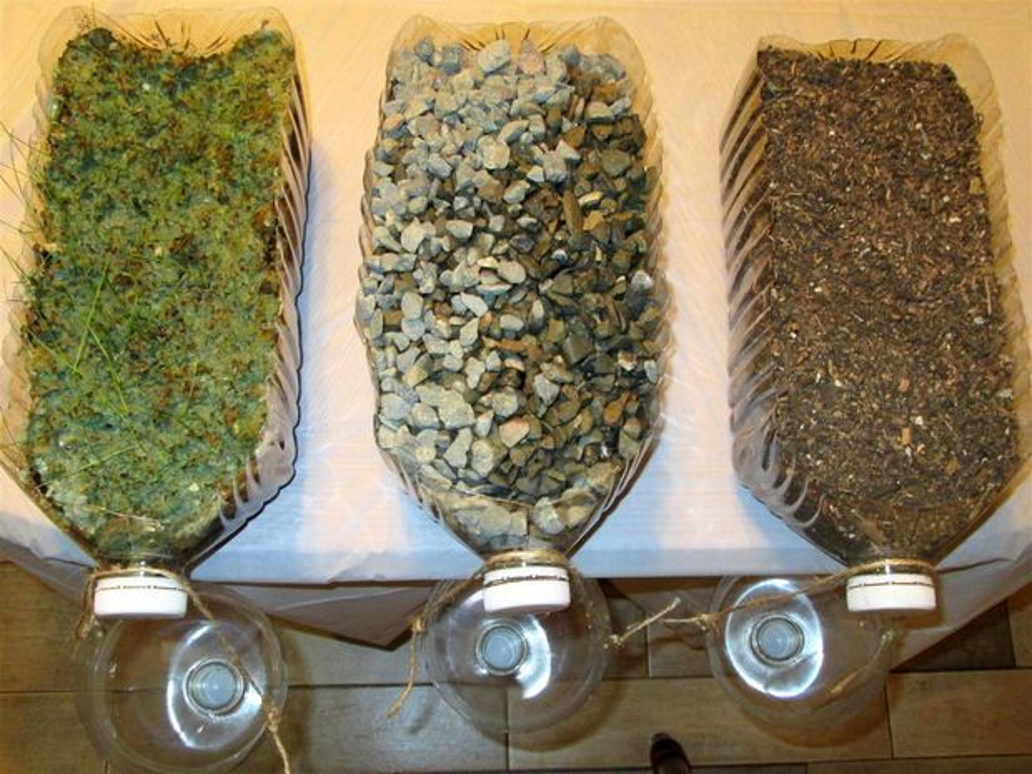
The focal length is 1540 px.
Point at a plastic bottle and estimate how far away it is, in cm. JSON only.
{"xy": [798, 651], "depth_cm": 86.2}
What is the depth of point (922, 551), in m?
0.767
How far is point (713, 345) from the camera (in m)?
0.843
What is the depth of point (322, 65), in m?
0.881
